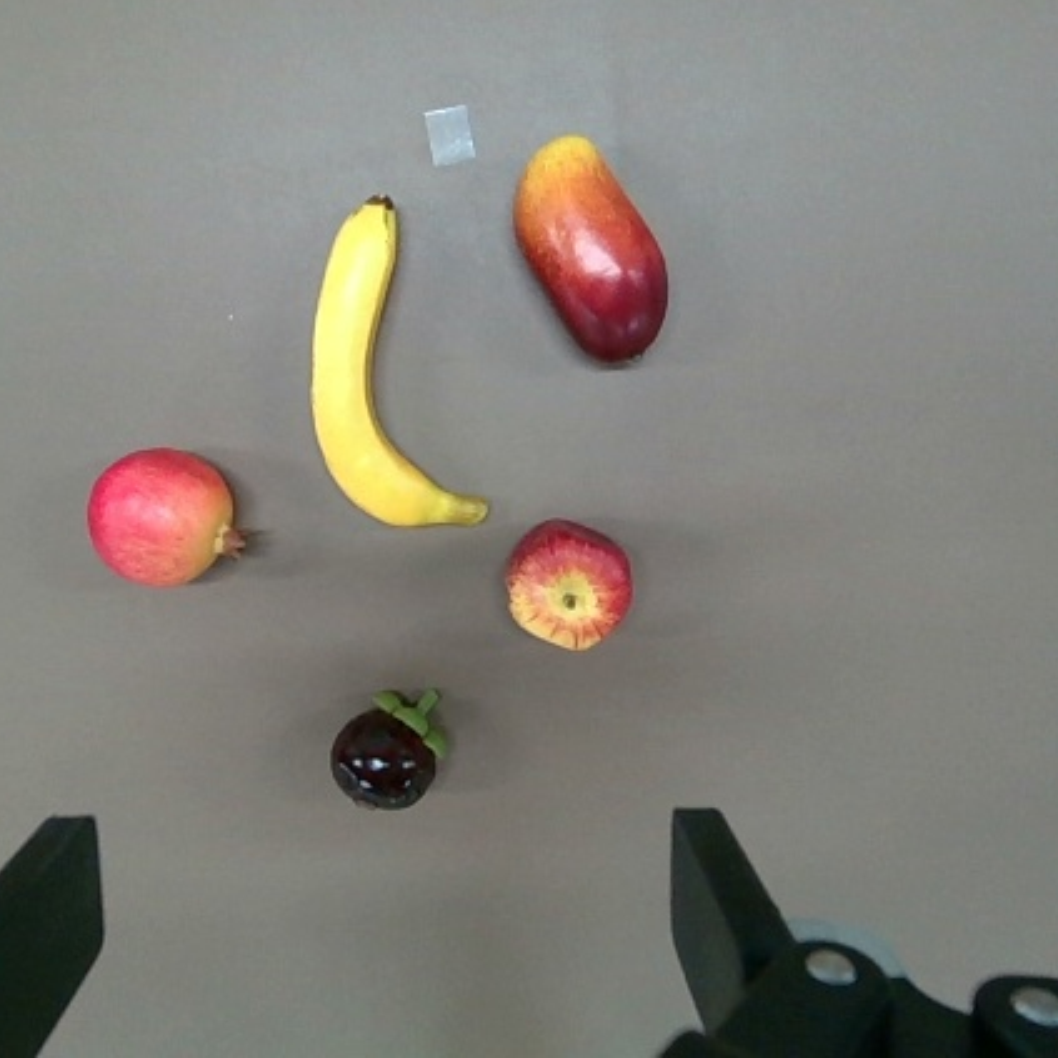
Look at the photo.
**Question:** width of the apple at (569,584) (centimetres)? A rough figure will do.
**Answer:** Around 7 cm, I'd say.

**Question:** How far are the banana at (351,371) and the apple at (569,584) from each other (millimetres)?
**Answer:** About 165 mm.

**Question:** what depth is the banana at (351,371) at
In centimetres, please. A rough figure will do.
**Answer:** Close to 53 cm.

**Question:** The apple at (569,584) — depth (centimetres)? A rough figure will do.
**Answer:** Estimated at 51 cm.

